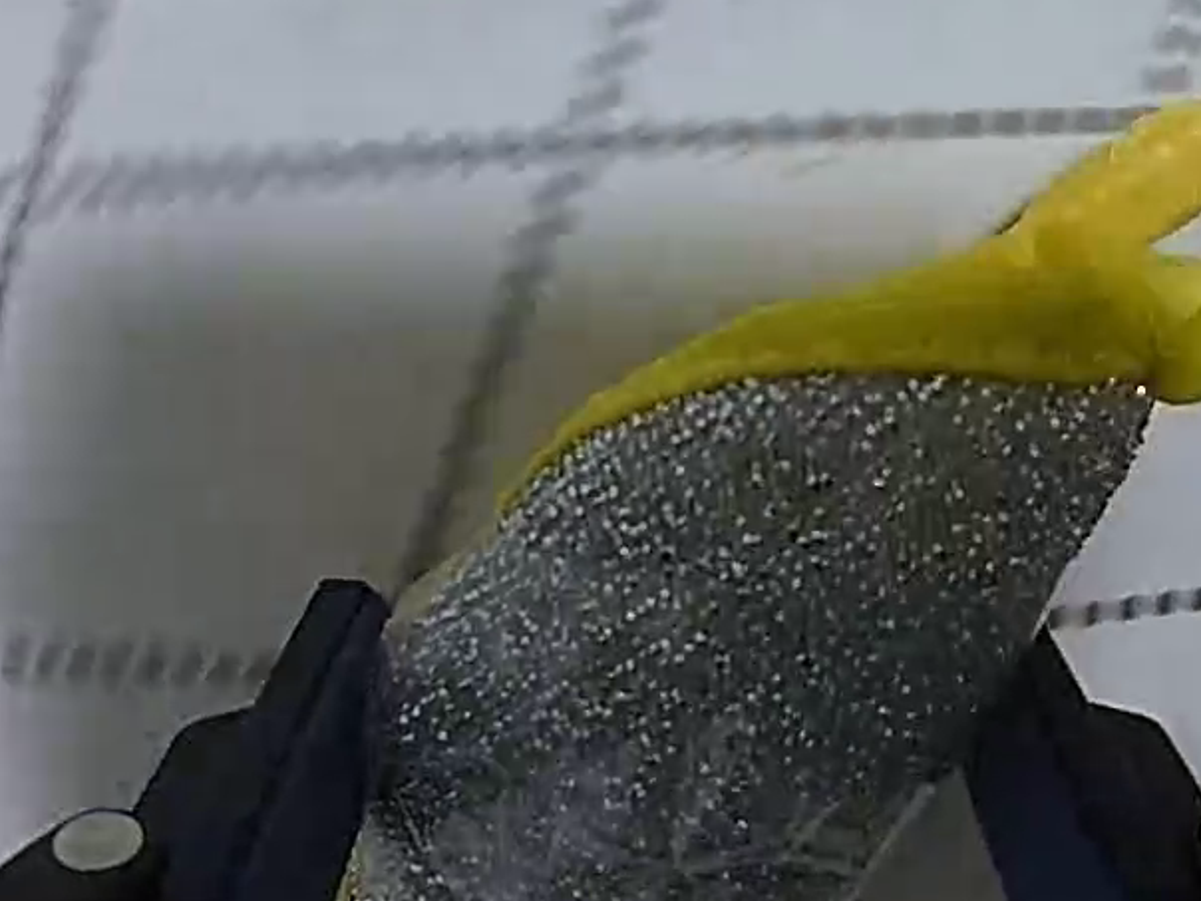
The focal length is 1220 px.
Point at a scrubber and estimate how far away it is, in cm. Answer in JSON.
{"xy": [752, 661], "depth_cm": 9.7}
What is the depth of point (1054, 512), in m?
0.099
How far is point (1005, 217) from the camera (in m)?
0.122
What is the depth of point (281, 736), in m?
0.088
